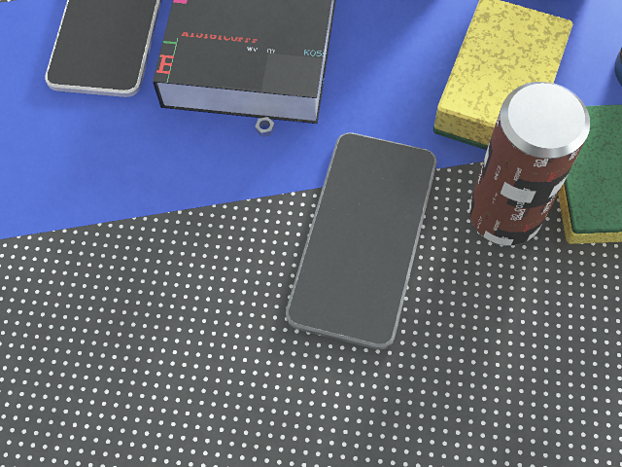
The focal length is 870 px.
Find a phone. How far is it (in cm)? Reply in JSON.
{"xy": [362, 241], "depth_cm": 61.7}
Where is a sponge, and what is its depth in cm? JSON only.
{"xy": [498, 66], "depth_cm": 64.5}
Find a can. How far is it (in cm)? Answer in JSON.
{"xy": [527, 161], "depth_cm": 51.3}
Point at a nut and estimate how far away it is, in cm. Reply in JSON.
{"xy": [262, 123], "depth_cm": 66.6}
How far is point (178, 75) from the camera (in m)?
0.647
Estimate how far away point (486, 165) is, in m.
0.562
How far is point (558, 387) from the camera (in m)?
0.579
